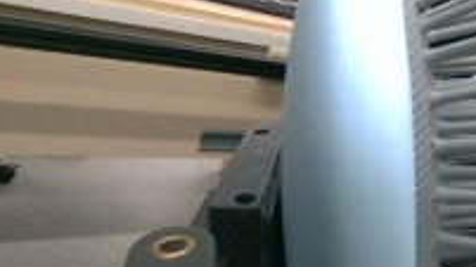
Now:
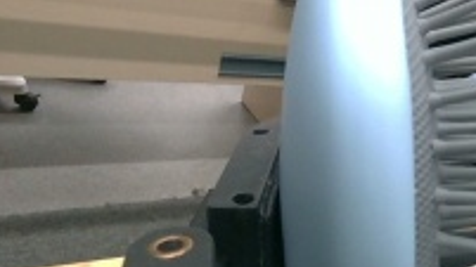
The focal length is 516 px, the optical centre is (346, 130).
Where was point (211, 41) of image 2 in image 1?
[193, 118]
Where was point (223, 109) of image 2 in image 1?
[203, 178]
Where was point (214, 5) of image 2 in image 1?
[196, 85]
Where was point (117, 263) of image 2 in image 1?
out of view
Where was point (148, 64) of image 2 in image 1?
[129, 141]
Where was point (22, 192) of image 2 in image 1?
out of view
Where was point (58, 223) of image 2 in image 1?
out of view
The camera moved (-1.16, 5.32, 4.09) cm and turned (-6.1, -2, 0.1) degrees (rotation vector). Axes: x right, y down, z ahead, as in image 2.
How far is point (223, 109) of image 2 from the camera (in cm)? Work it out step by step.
In image 1: (203, 178)
Lens distortion: small
With the camera's turn undone = (203, 178) rotated by (6.1, 2, -0.1) degrees = (223, 123)
Parallax in y = 123 - 109 = 14 px
Pixels from centre = 123 - 130 = -7 px
Depth = (focal length * move down - pixels from centre * move ahead) / parallax = (516 * 5.32 - (-7) * 4.09) / 14 = (2745.12 - (-28.63)) / 14 = 2773.75 / 14 = 198.1 cm
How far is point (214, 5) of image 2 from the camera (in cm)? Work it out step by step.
In image 1: (196, 85)
Lens distortion: small
With the camera's turn undone = (196, 85) rotated by (6.1, 2, -0.1) degrees = (213, 30)
Parallax in y = 30 - 5 = 25 px
Pixels from centre = 30 - 130 = -100 px
Depth = (focal length * move down - pixels from centre * move ahead) / parallax = (516 * 5.32 - (-100) * 4.09) / 25 = (2745.12 - (-409)) / 25 = 3154.12 / 25 = 126.2 cm
